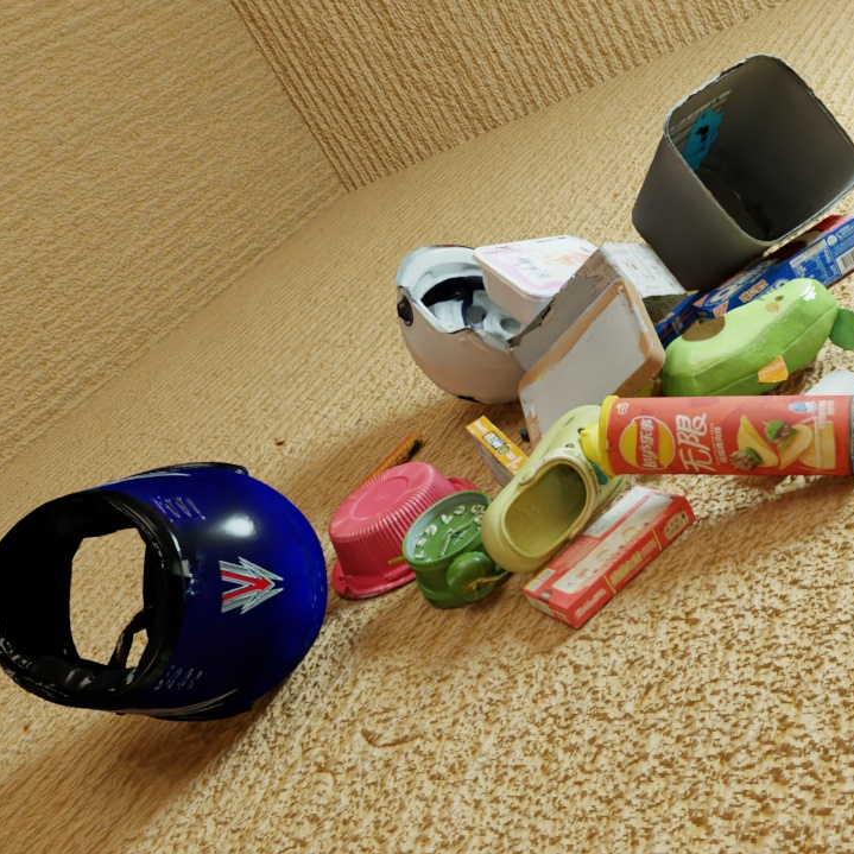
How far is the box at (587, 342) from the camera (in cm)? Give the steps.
Edges: (672, 273), (527, 431)
Real size ~ 22.9 cm
Apparent size = sqrt((672 - 527)**2 + (431 - 273)**2) = 214 px
Focal length ~ 1090 px
Depth = focal length * real size / apparent size = 1090 * 22.9 / 214 = 116.6 cm
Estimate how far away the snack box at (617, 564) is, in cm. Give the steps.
Edges: (546, 614), (675, 494)
Real size ~ 15.6 cm
Apparent size = sqrt((675 - 546)**2 + (614 - 494)**2) = 176 px
Depth = focal length * real size / apparent size = 1090 * 15.6 / 176 = 96.6 cm
